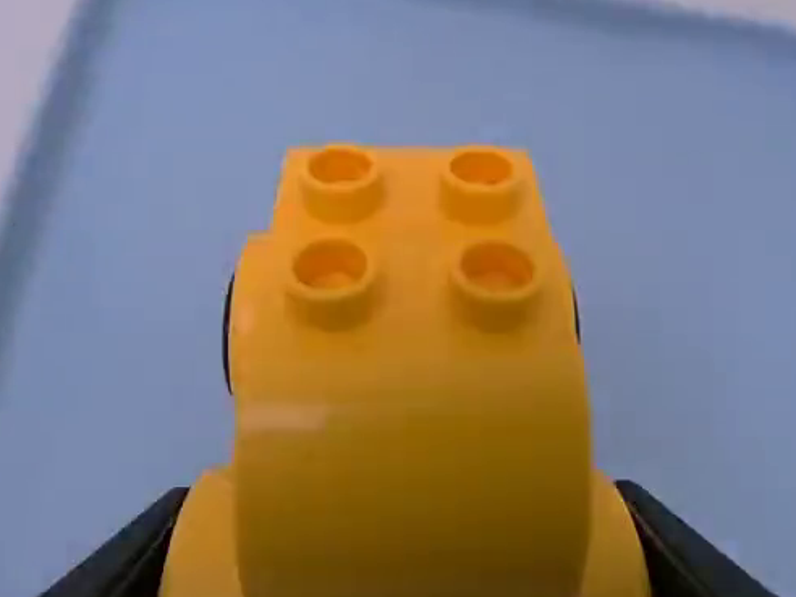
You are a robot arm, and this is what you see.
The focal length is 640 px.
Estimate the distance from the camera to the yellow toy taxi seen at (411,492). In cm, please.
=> 6.2
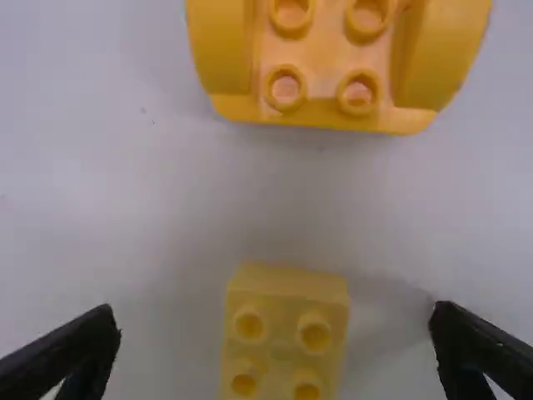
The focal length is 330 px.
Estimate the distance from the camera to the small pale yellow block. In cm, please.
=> 8.1
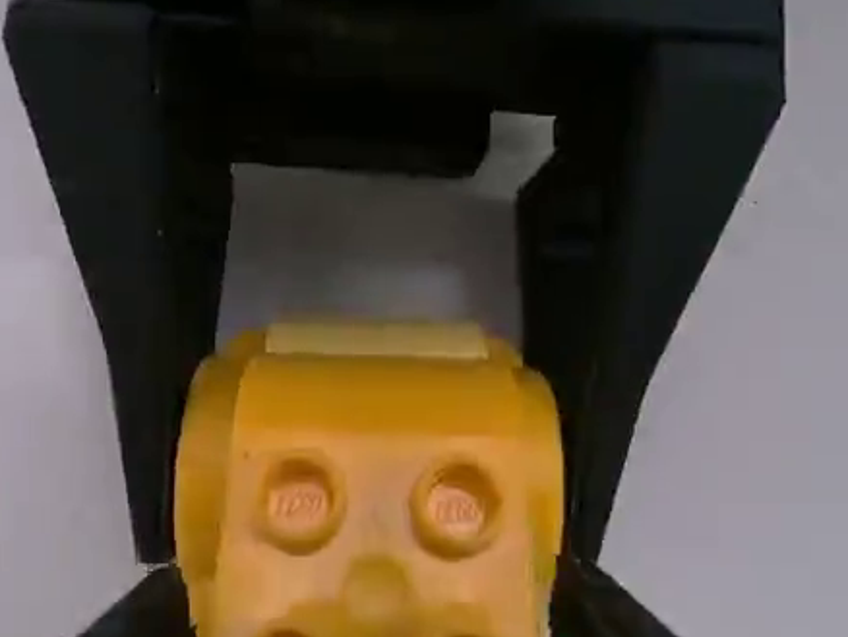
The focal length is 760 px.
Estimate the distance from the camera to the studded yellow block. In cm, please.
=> 8.5
